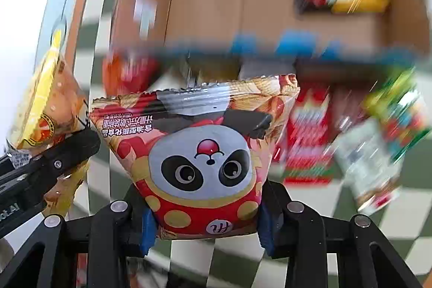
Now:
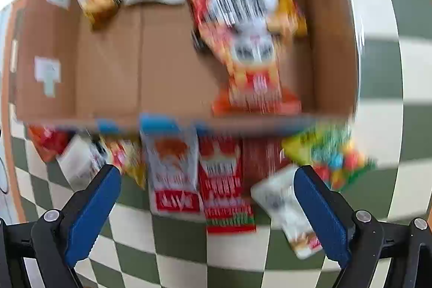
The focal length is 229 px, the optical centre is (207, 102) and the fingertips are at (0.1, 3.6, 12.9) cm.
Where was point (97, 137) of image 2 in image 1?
[197, 71]
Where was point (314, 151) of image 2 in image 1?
[389, 107]
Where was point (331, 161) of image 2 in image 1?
[400, 119]
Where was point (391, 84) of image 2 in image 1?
out of view
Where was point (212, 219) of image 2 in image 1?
[292, 170]
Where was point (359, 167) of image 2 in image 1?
[421, 131]
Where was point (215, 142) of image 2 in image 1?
[309, 89]
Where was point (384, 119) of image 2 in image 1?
out of view
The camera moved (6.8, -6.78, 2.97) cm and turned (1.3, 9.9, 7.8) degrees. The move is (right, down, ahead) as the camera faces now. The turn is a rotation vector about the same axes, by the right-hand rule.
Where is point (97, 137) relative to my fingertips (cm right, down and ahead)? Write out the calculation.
In image 1: (197, 71)
Lens distortion: too large to triangulate
Estimated depth ~ 28.2 cm
Right of the camera ~ -14.8 cm
Down from the camera ~ 4.7 cm
Offset = (right, down, depth) - fingertips = (-14.8, 4.7, 28.2) - (0.1, 3.6, 12.9) = (-14.9, 1.1, 15.3) cm
Between the fingers? no
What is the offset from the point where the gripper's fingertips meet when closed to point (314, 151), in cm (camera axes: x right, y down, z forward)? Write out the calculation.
In image 1: (389, 107)
Lens distortion: too large to triangulate
Estimated depth ~ 22.5 cm
Right of the camera ~ 11.7 cm
Down from the camera ~ 5.4 cm
Offset = (right, down, depth) - fingertips = (11.7, 5.4, 22.5) - (0.1, 3.6, 12.9) = (11.6, 1.8, 9.6) cm
Between the fingers? no
